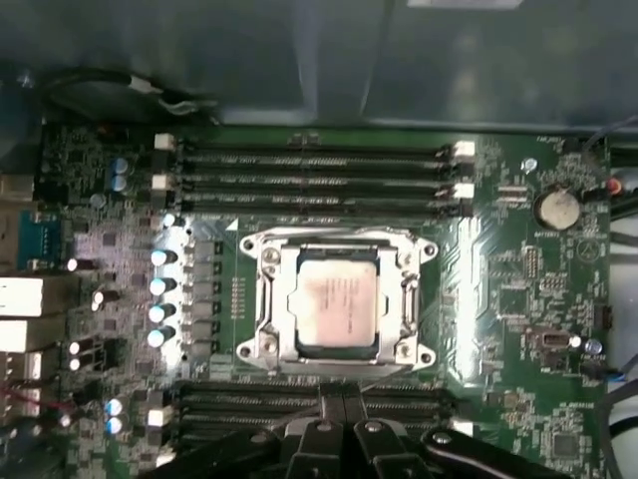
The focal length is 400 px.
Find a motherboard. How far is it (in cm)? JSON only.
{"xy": [255, 264], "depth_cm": 20.7}
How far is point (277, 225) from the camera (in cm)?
20.8
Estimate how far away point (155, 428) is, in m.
0.189
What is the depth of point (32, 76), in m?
0.156
